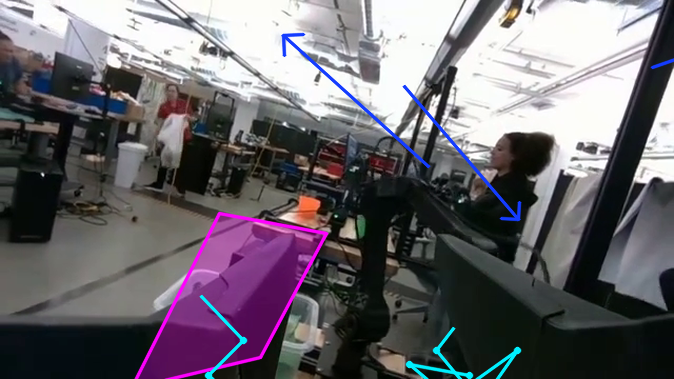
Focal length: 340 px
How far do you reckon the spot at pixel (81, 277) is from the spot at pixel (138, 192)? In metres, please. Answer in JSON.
{"answer_m": 2.90}
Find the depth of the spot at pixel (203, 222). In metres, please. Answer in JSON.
{"answer_m": 4.52}
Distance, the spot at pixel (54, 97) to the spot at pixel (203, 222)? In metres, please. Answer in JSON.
{"answer_m": 2.07}
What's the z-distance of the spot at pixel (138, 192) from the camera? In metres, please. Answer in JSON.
{"answer_m": 5.06}
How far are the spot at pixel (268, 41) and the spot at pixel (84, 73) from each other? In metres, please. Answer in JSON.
{"answer_m": 2.86}
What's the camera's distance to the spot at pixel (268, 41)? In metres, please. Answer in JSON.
{"answer_m": 5.68}
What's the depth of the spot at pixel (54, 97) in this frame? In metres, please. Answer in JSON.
{"answer_m": 3.48}
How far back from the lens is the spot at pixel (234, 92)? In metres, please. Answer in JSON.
{"answer_m": 5.86}
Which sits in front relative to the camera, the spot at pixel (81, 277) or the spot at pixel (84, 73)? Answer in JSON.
{"answer": "spot at pixel (81, 277)"}
